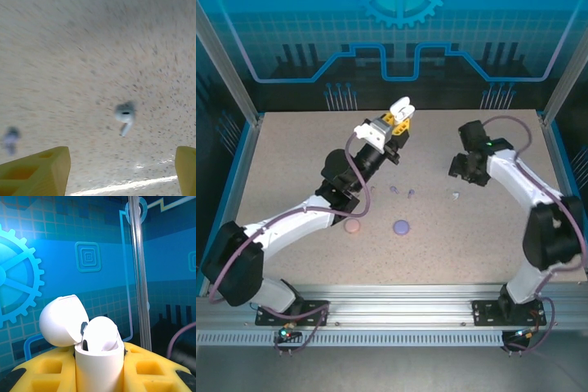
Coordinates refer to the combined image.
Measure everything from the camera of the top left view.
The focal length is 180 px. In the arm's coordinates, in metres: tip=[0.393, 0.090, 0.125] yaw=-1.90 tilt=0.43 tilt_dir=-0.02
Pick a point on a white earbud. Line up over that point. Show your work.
White earbud: at (124, 115)
Going straight down, the gripper lands at: (134, 115)
Offset right in the picture: about -0.011 m
Offset up in the picture: about 0.001 m
Picture right, in the arm's axes = (cos(yaw), sin(yaw)) = (cos(-1.90), sin(-1.90)) = (-0.323, -0.946)
Picture up, in the arm's axes = (-sin(yaw), cos(yaw)) = (0.946, -0.323)
Move = offset right * picture right + offset up * picture up = -0.011 * (-0.323, -0.946) + 0.001 * (0.946, -0.323) = (0.004, 0.010) m
Target = tip + move = (0.393, 0.090) + (0.004, 0.010) = (0.397, 0.100) m
Length of the move = sqrt(0.004^2 + 0.010^2) = 0.011 m
Lined up already (within 0.02 m)? 0.011 < 0.02, so yes
